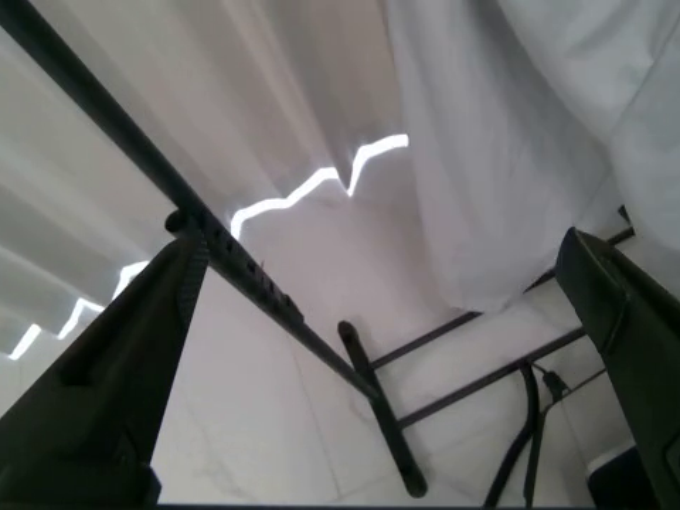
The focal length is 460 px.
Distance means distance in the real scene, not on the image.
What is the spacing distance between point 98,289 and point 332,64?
2.954ft

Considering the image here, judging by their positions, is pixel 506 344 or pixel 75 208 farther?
pixel 75 208

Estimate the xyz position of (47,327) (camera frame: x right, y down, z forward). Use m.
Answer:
(-0.846, 0.212, 1.338)

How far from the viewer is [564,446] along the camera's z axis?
86.3cm

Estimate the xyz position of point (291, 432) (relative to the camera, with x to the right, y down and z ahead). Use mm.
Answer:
(-108, 399, 1031)

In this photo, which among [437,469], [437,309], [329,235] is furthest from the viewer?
[329,235]

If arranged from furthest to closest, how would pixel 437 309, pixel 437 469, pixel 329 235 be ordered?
1. pixel 329 235
2. pixel 437 309
3. pixel 437 469

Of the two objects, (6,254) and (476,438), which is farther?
(6,254)

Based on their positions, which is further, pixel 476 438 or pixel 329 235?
pixel 329 235

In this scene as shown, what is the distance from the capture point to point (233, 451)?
3.439 ft

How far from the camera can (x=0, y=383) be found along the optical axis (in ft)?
4.38

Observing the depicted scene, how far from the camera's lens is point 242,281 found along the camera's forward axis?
1.577ft

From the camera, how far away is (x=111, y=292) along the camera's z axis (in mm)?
1361

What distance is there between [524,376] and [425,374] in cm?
20.4

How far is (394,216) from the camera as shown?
123.3 cm

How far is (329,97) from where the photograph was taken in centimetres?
116.3

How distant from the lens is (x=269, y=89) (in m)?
1.08

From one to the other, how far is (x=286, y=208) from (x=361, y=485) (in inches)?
29.81

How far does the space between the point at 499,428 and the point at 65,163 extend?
108.0 cm

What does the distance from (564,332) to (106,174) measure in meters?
1.08

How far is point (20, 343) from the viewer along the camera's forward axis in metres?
1.36

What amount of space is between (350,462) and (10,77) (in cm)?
98.7

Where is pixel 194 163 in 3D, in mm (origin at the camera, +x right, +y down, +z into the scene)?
(-364, -230, 1167)
